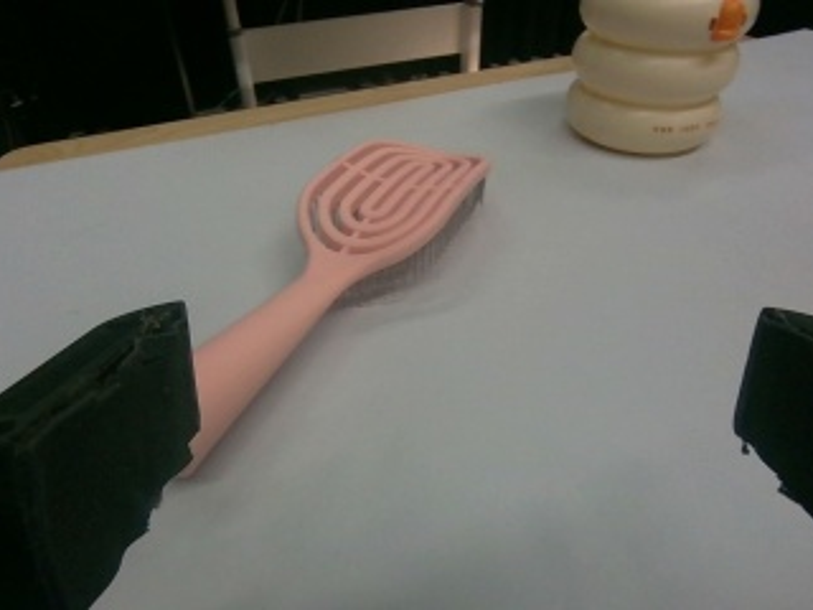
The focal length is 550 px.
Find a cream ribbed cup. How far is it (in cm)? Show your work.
Pixel: (654, 69)
Edges: (577, 77), (732, 77)
Apparent span = 732 - 577 = 155 px
Physical span: about 9.3 cm
Depth = focal length * physical span / apparent span = 550 * 9.3 / 155 = 33.0 cm
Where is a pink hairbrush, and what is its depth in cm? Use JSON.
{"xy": [356, 250], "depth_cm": 24.1}
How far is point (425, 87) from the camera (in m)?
0.529
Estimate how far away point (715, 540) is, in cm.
16.4
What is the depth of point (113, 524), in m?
0.066
